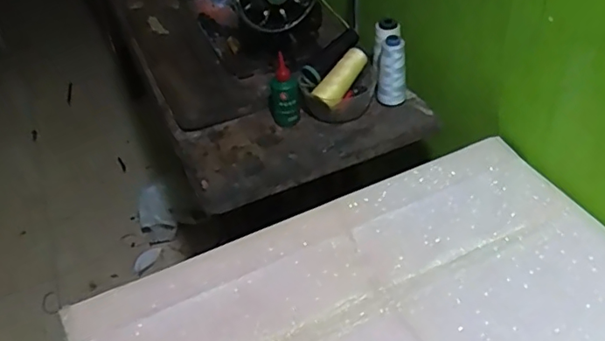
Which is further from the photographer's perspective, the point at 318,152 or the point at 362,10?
the point at 362,10

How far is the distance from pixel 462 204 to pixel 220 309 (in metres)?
0.321

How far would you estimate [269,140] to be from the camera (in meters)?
0.835

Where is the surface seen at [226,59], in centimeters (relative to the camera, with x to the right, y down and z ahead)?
(-13.2, -19.4, 95.3)

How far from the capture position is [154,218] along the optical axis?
5.089ft

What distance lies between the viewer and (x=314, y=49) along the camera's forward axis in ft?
3.140

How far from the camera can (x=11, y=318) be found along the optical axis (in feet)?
4.950

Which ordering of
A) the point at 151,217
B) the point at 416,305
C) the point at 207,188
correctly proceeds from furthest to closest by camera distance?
1. the point at 151,217
2. the point at 207,188
3. the point at 416,305

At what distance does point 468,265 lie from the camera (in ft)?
2.078

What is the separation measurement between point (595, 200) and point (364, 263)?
28.5cm

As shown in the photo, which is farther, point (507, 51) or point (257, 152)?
point (257, 152)

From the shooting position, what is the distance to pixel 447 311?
59.5cm

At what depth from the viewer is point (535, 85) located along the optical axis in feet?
2.257

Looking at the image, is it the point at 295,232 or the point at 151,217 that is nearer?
the point at 295,232

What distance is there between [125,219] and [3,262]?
13.80 inches

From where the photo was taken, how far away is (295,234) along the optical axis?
0.680 m

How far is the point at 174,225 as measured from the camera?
158.7cm

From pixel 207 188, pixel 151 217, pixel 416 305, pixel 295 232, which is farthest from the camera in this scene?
pixel 151 217

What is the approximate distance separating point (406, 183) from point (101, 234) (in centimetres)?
121.5

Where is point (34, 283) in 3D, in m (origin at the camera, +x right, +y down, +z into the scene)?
(-0.745, 0.314, 1.583)

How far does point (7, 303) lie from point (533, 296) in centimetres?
142.4

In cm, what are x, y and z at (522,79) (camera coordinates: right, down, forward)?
(29.1, -12.1, 71.0)

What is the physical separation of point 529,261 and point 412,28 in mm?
442
